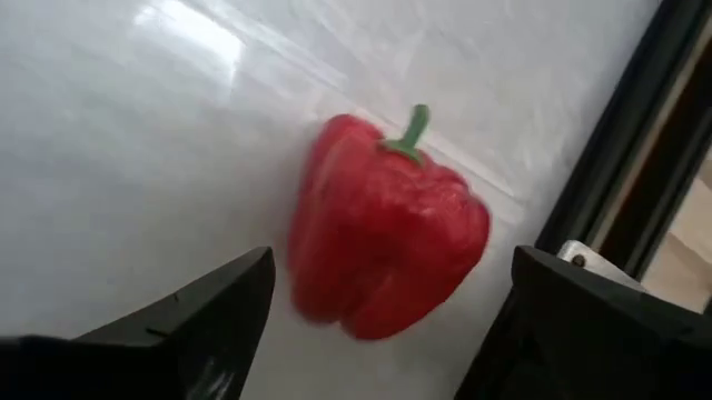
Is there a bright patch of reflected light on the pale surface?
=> Yes, near the top left.
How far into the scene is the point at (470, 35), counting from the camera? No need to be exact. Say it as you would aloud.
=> Twenty centimetres
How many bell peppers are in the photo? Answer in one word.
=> One
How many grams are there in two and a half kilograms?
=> 2,500 grams
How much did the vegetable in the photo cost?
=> The photo can't show what the vegetable cost.
